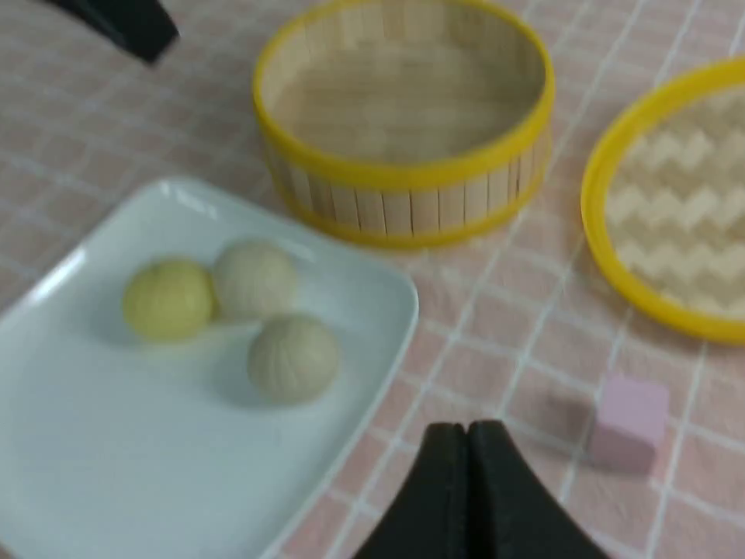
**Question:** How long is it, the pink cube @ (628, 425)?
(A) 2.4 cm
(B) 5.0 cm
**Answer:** B

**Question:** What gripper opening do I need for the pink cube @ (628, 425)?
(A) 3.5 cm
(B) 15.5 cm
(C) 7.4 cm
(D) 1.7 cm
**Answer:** A

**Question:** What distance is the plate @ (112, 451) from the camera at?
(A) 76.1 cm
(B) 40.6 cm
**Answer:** B

